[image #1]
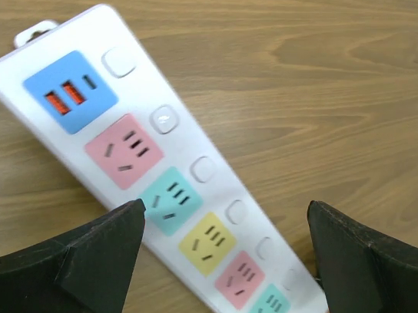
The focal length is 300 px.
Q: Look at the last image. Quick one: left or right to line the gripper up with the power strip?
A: left
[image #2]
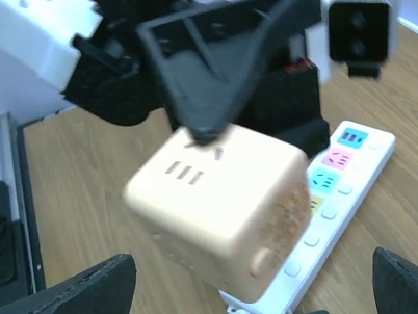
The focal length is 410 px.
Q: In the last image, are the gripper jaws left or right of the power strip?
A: left
